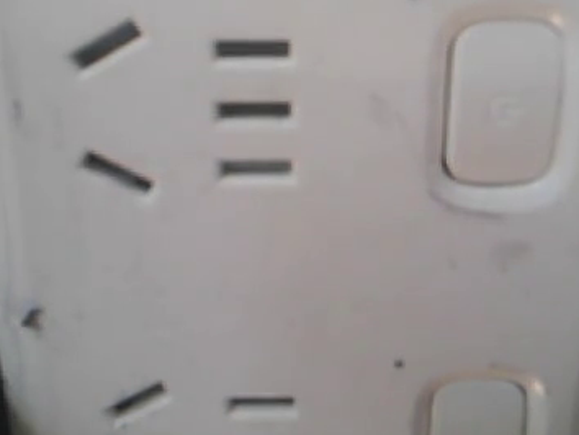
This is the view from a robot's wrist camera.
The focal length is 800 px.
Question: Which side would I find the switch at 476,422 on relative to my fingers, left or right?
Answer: right

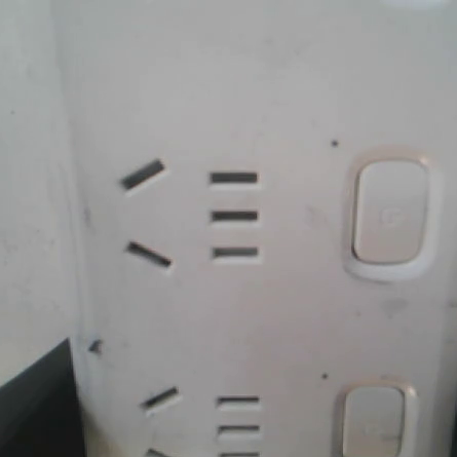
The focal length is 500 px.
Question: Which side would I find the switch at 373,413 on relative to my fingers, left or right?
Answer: right

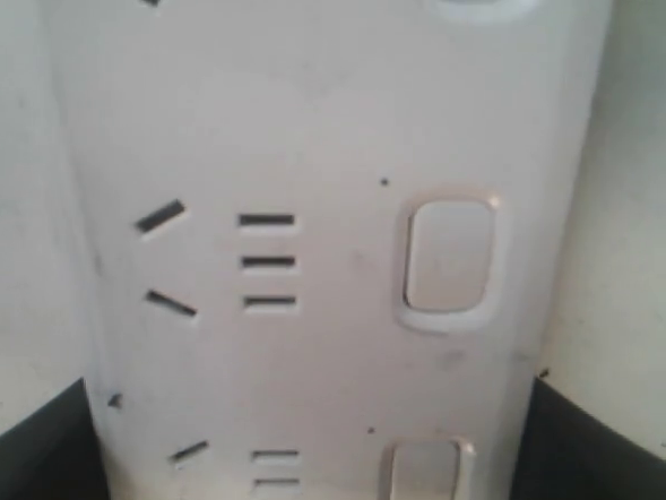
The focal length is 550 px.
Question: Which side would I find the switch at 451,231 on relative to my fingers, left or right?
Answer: right

